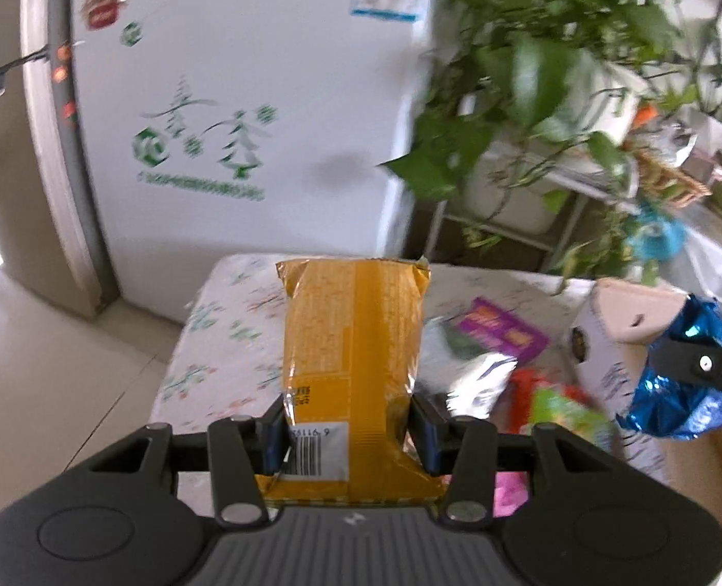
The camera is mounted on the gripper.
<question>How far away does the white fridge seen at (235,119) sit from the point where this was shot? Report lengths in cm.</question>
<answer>39.2 centimetres</answer>
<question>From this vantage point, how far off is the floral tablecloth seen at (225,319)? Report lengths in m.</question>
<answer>0.353 metres</answer>
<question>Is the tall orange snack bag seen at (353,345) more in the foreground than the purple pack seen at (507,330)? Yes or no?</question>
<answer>Yes</answer>
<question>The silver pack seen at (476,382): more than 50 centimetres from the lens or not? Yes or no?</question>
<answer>No</answer>
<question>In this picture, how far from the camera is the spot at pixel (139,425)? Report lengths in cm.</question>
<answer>53.2 centimetres</answer>
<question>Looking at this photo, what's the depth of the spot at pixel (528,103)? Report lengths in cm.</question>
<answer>27.1 centimetres</answer>
